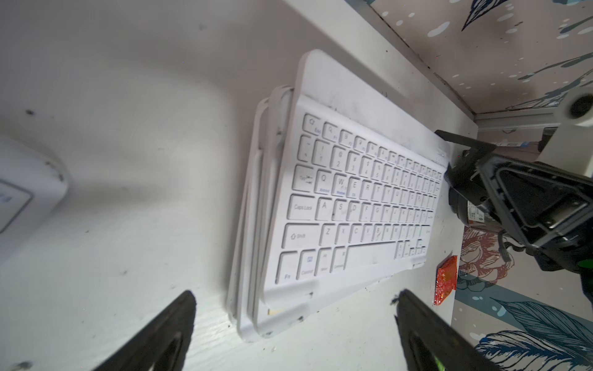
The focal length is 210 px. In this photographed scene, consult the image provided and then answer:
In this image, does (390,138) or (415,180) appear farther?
(415,180)

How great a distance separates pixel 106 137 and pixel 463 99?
68.8 centimetres

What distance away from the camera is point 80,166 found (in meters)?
0.10

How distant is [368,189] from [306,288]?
3.52 inches

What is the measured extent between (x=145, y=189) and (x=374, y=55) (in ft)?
0.85

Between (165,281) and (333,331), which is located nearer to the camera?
(165,281)

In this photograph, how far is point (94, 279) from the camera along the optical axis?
0.360 feet

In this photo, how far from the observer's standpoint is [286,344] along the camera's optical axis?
0.20 metres

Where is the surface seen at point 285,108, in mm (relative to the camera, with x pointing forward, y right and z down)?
(120, -5, -39)

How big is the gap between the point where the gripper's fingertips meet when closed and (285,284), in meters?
0.04

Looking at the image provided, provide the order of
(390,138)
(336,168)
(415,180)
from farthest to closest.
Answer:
(415,180) → (390,138) → (336,168)

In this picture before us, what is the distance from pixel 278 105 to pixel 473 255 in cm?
77.3

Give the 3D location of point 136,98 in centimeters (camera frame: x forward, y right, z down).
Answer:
(11.3, -8.6, -4.2)

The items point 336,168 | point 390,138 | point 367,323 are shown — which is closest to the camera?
point 336,168

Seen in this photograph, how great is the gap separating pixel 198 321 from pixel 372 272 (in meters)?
0.15

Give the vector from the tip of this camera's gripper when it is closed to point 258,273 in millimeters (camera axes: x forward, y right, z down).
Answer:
(32, -22, 2)

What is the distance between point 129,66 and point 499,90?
2.185 ft

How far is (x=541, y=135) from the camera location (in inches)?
20.45

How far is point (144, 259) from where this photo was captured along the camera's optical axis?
0.403 ft

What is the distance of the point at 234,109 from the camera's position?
0.482 ft

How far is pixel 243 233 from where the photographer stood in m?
0.15

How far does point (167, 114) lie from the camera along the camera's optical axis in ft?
0.40

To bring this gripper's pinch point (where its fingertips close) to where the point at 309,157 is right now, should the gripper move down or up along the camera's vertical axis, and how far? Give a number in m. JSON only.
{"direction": "up", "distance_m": 0.064}

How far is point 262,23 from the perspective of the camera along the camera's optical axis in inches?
6.05

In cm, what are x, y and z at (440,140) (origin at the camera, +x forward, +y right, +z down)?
(26.2, 18.3, -4.9)

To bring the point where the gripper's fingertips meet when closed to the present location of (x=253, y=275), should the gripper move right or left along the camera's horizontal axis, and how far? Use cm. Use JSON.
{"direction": "left", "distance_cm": 2.7}

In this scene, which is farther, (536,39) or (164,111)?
(536,39)
